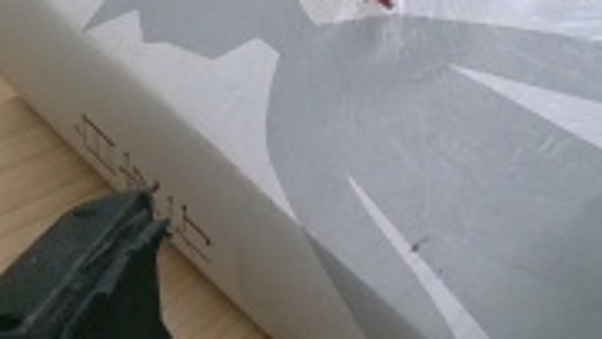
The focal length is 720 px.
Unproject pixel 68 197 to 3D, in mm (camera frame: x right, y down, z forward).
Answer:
(-50, 6, 158)

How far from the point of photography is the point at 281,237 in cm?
11.8

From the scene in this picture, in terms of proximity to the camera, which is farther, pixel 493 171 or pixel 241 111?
pixel 241 111

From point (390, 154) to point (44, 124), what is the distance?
3.52 inches

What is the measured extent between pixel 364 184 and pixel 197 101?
0.109 ft

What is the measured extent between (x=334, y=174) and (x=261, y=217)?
0.046 ft

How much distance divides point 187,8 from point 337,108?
3.5 cm

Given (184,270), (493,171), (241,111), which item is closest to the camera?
(493,171)

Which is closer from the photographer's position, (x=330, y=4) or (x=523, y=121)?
(x=523, y=121)

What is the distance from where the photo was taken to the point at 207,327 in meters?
0.143

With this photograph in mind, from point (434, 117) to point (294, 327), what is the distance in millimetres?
44

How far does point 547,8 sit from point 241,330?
84 millimetres

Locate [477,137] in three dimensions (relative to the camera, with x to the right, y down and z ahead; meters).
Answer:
(0.026, -0.005, 0.107)

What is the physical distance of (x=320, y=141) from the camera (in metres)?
0.122

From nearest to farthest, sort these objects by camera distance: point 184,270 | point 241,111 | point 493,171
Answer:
point 493,171 → point 241,111 → point 184,270

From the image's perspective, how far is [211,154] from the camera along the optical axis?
0.405 ft

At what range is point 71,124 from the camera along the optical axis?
149mm

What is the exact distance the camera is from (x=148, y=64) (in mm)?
131

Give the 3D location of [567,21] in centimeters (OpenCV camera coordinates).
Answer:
(4.5, -2.5, 12.0)

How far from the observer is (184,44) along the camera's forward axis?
133 millimetres

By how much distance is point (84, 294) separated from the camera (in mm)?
75

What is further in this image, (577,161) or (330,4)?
(330,4)

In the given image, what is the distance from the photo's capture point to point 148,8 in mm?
137
